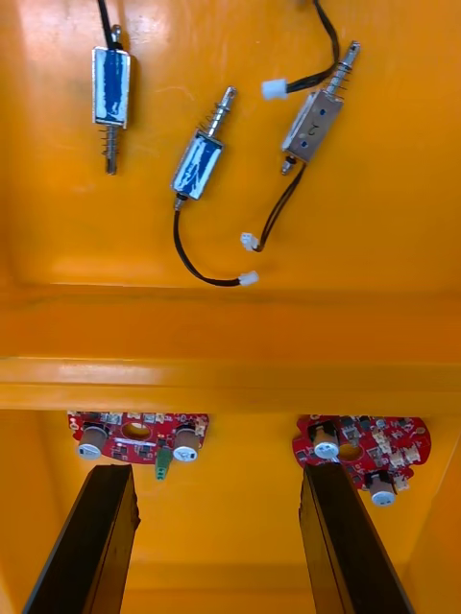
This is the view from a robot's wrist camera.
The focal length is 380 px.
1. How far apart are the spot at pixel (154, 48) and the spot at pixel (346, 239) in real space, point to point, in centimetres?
roughly 13 cm
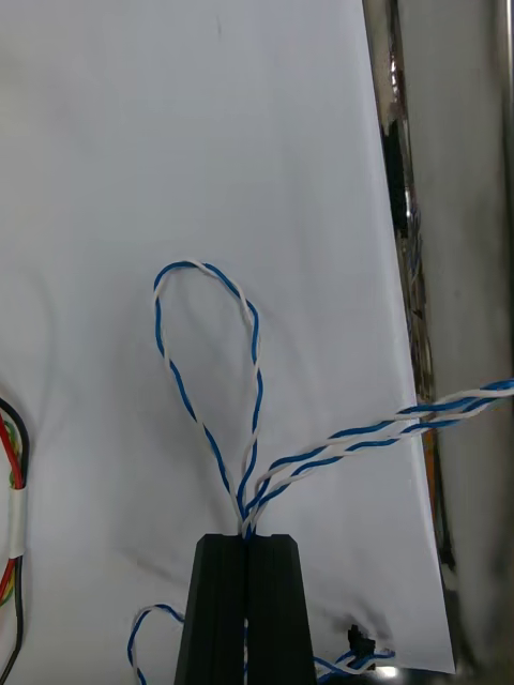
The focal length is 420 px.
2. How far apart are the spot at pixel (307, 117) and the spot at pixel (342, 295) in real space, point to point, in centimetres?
roughly 5 cm
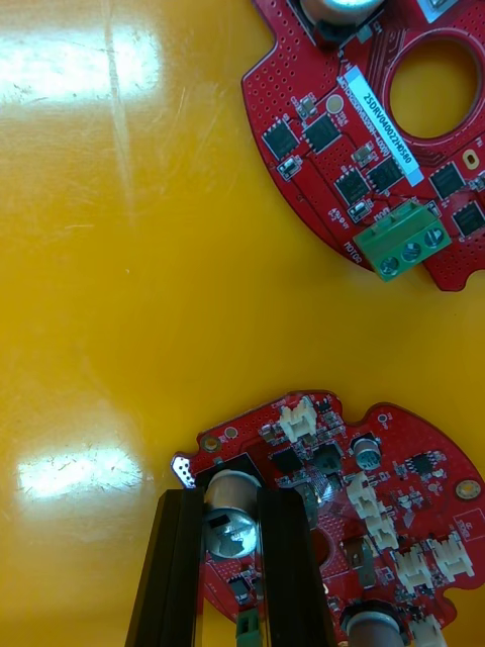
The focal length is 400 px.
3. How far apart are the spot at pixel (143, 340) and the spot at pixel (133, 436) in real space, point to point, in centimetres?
roughly 3 cm
